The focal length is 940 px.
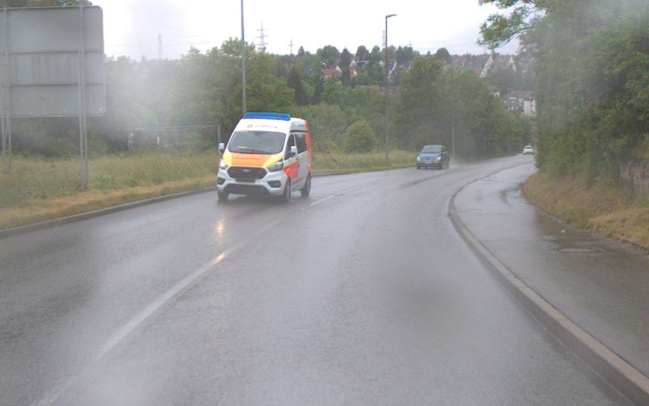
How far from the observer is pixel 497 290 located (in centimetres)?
1083

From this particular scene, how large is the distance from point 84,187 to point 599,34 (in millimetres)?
12353

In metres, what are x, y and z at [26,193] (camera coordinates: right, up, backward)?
(-5.93, 0.19, -18.79)

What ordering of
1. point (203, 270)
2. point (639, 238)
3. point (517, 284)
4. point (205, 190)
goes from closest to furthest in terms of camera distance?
1. point (517, 284)
2. point (203, 270)
3. point (639, 238)
4. point (205, 190)

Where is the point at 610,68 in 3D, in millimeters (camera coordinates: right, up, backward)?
(6461, 2894, -21169)

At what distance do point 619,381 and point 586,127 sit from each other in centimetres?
1802

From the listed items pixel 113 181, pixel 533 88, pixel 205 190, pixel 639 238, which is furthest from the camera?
pixel 533 88

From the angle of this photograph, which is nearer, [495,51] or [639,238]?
[639,238]

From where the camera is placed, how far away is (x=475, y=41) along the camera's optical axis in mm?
39303

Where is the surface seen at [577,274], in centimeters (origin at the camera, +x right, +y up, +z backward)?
(299, -80, -1119)

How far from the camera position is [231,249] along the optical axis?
1443 cm

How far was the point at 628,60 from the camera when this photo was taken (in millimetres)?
19584

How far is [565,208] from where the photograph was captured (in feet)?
69.1

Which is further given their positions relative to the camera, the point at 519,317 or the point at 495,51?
the point at 495,51

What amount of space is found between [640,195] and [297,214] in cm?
806

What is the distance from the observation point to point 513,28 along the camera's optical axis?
3768 centimetres

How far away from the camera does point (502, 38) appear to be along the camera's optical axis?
36.9 metres

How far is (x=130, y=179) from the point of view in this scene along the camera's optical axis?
2639 cm

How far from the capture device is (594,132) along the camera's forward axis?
2249cm

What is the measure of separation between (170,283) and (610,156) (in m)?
13.7

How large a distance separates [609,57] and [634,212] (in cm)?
489

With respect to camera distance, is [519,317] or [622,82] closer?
[519,317]

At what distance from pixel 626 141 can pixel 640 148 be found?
0.43m
